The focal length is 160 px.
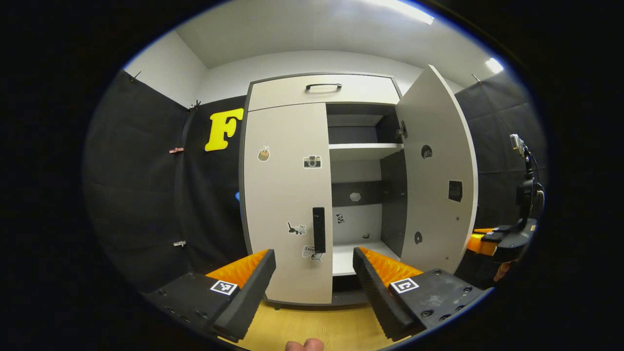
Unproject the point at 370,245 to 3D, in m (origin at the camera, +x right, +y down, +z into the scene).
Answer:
(0.280, 0.356, 0.626)

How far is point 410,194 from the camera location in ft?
1.246

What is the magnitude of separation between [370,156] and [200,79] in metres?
1.760

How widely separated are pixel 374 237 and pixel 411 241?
1.240 ft

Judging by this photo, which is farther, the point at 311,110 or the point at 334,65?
the point at 334,65

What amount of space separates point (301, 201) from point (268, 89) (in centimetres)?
45.0

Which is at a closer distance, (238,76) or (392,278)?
(392,278)

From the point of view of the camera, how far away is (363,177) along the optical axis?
0.711m

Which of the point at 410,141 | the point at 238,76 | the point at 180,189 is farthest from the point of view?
the point at 238,76

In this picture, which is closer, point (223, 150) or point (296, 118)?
point (296, 118)

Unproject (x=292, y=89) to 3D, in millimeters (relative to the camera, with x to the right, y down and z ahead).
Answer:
(-61, -340, 451)

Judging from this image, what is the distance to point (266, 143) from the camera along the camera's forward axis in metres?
0.440

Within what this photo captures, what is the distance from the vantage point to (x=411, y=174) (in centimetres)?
37.5

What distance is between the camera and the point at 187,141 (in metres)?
0.825

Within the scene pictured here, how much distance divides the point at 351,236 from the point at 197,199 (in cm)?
96.3

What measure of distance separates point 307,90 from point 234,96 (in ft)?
2.737

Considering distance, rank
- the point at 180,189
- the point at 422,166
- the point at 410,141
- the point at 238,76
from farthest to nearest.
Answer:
1. the point at 238,76
2. the point at 180,189
3. the point at 410,141
4. the point at 422,166

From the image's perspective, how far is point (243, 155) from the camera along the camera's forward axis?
0.444 m

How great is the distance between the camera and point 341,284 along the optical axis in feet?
1.681

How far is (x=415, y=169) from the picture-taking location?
0.348 metres

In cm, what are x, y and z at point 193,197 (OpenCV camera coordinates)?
(-77.5, 14.7, 81.3)

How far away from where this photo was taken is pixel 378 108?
452 mm

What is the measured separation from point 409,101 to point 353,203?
54.7 centimetres
